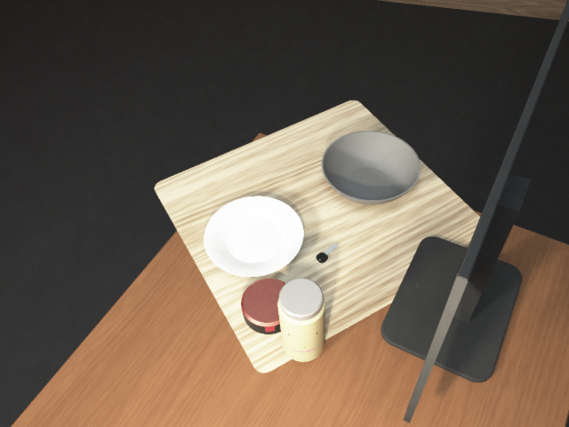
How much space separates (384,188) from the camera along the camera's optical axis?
100.4 cm

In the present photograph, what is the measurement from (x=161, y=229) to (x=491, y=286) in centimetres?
154.1

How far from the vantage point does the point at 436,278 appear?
0.870 meters

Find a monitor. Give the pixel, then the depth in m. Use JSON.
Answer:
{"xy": [440, 268], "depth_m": 0.882}

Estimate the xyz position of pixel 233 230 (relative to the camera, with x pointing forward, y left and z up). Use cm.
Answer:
(95.9, 9.1, -3.1)

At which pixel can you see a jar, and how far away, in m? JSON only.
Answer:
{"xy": [302, 319], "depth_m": 0.700}

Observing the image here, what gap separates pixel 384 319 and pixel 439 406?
14.6cm

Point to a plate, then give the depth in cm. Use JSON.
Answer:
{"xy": [253, 236], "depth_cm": 94.9}

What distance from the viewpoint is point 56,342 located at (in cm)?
187.1

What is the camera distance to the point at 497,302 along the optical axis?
0.838 meters

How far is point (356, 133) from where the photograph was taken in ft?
3.387

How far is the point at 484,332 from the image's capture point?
0.808m

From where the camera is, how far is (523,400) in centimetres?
75.3

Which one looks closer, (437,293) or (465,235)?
(437,293)

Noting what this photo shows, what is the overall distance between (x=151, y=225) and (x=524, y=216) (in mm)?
1480

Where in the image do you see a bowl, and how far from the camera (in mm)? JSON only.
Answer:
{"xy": [371, 167], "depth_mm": 1039}

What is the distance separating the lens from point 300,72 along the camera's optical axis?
108.47 inches

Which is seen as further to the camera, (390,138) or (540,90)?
(390,138)

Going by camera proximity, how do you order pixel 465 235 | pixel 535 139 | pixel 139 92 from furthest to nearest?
pixel 139 92, pixel 535 139, pixel 465 235

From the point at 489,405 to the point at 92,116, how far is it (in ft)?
7.717

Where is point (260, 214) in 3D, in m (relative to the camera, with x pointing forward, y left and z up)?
(0.976, 0.044, -0.002)
